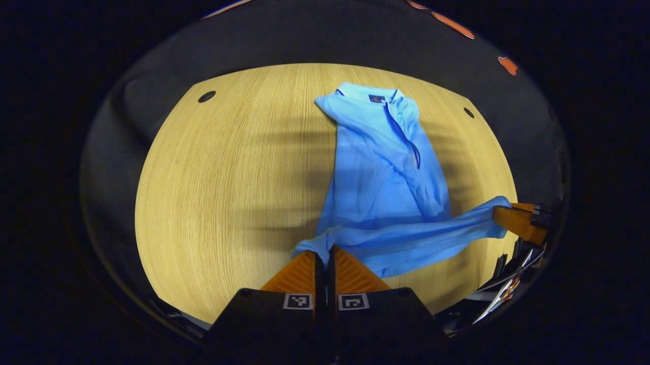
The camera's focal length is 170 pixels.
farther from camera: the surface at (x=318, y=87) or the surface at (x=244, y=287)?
The surface at (x=318, y=87).

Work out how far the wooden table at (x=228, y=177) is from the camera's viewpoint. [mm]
238 mm.

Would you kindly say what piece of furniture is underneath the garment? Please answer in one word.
Table

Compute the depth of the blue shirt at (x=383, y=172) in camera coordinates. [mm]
243 mm.

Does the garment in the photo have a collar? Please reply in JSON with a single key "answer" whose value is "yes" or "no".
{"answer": "yes"}

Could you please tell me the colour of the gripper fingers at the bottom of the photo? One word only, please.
Orange

